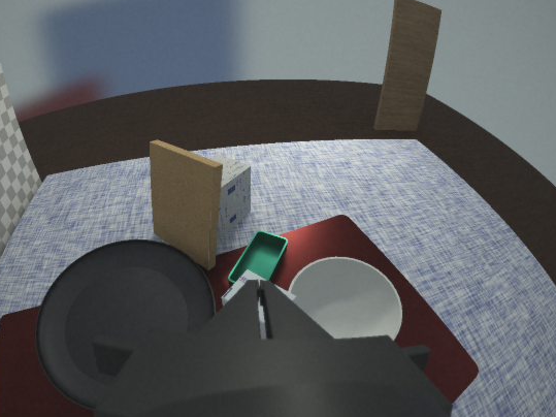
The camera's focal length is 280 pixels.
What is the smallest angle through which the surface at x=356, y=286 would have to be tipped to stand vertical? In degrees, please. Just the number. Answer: 41
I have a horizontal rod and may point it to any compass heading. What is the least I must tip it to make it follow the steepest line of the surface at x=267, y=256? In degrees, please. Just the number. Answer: 0
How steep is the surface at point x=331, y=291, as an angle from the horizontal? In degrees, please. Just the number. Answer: 35
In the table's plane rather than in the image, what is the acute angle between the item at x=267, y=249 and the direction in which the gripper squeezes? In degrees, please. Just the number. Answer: 67
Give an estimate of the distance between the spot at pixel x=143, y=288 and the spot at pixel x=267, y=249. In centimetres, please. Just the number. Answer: 19
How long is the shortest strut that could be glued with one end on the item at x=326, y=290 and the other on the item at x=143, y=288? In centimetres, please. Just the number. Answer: 8
